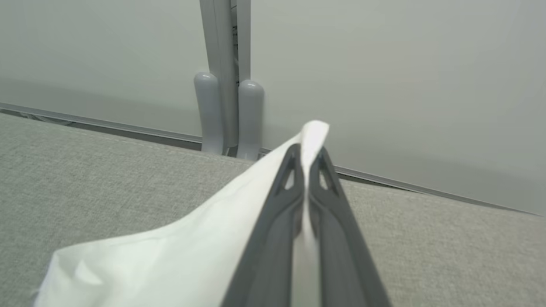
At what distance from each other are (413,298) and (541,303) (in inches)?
3.51

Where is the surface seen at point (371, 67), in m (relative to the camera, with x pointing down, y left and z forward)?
(-0.116, -0.131, 0.365)

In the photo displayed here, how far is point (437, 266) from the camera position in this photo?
0.581 feet

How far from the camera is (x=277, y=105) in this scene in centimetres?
45.4

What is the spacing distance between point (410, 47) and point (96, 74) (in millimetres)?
476

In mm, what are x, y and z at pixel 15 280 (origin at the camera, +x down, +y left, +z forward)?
(63, 128, 156)

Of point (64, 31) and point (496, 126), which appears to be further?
point (64, 31)

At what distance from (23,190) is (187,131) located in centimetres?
34.8

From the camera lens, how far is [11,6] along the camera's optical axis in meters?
0.415

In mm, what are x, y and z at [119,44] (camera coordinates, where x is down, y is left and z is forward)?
(-157, 219, 427)

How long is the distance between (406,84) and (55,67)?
0.547 m

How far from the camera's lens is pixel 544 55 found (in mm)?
294

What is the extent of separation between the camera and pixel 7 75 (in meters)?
0.527

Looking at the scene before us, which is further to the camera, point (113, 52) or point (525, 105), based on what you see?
point (113, 52)

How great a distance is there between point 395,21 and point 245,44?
0.644ft

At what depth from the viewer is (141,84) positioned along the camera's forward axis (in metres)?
0.479

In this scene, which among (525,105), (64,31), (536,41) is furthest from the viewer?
(64,31)

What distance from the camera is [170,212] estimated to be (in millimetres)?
197

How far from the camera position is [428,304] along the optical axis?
15.9cm

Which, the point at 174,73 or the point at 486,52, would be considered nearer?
the point at 486,52

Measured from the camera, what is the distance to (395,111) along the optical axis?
409 millimetres

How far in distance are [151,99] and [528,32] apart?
21.26 inches

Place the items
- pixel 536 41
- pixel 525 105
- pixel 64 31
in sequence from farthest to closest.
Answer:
pixel 64 31
pixel 525 105
pixel 536 41
